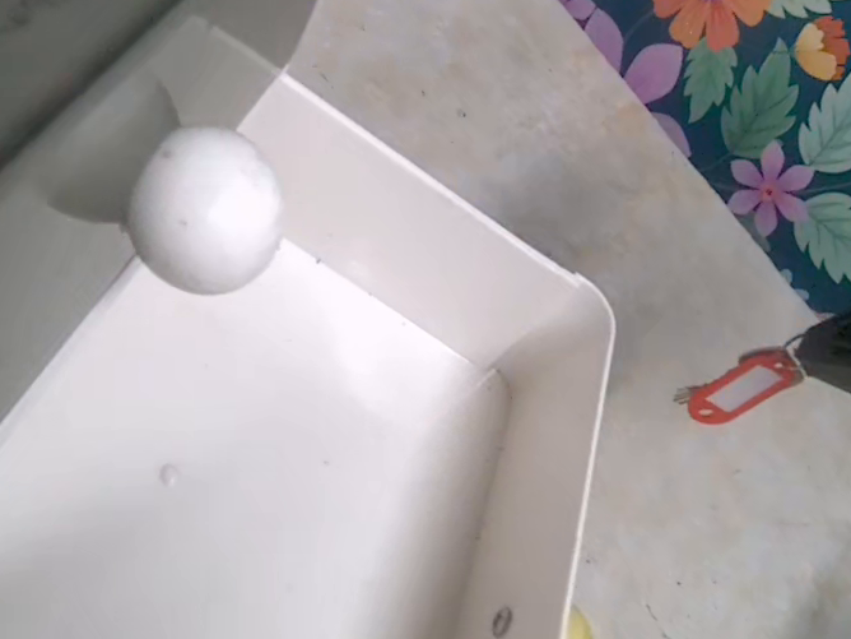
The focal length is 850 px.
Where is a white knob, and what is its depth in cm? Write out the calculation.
Position in the image: (205, 202)
Endpoints: (164, 278), (253, 146)
Size in the image = √((253 − 164)² + (278 − 146)²) = 159 px
Physical size ≈ 2.6 cm
Distance from the camera = focal length × physical size ÷ size in the image = 850 × 2.6 ÷ 159 = 13.9 cm
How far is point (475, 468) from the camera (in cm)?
28.6
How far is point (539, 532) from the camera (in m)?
0.241
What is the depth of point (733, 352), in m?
0.524
